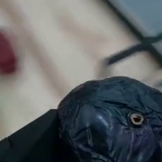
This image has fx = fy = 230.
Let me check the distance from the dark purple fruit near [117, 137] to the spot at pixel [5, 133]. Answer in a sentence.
The actual distance between the dark purple fruit near [117, 137] and the spot at pixel [5, 133] is close to 32.6 centimetres.

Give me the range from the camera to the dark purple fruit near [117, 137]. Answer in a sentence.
From the look of it, the dark purple fruit near [117, 137] is 8.3 centimetres from the camera.

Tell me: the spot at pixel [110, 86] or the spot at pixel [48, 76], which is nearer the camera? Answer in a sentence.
Between the spot at pixel [110, 86] and the spot at pixel [48, 76], the one closer to the camera is the spot at pixel [110, 86].

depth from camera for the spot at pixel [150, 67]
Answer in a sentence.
The camera sees the spot at pixel [150, 67] at a depth of 47.5 centimetres.

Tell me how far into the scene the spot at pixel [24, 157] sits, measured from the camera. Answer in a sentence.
In camera coordinates, the spot at pixel [24, 157] has a depth of 6.6 centimetres.

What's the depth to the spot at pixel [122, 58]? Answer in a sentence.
The distance from the camera to the spot at pixel [122, 58] is 48.0 centimetres.

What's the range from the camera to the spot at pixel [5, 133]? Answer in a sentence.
The depth of the spot at pixel [5, 133] is 37.4 centimetres.

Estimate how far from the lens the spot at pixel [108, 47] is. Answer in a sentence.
The spot at pixel [108, 47] sits 49.3 centimetres from the camera.

